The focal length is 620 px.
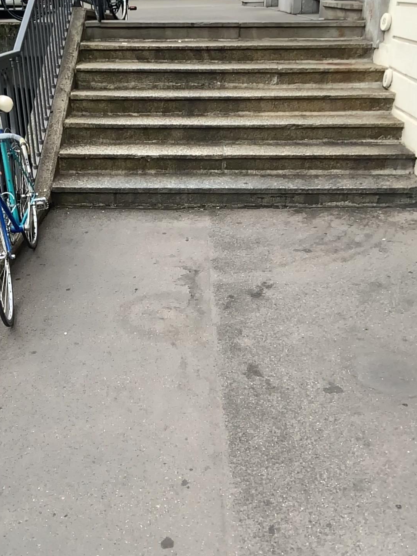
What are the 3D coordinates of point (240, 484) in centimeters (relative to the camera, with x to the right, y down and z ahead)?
(11, 70, 213)

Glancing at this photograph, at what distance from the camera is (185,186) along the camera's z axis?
15.7 feet

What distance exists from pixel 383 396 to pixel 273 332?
0.65 metres

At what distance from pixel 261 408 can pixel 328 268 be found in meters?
1.41

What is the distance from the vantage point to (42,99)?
452 centimetres

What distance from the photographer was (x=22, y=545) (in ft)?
6.14

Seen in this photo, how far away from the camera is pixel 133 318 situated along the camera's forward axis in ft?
10.4

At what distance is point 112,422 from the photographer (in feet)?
7.88

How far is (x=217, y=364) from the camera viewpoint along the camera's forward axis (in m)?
2.78

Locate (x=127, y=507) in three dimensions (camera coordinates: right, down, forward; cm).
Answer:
(-26, 74, 202)

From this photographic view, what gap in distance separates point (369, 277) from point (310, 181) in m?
1.54

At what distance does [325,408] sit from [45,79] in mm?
3350

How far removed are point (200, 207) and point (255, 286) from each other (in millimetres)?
1347

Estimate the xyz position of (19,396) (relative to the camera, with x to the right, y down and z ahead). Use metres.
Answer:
(-0.77, 0.48, 2.52)

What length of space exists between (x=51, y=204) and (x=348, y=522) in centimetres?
348

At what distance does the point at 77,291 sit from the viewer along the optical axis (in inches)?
134

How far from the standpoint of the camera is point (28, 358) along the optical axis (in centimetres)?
278

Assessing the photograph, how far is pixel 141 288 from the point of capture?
346 centimetres
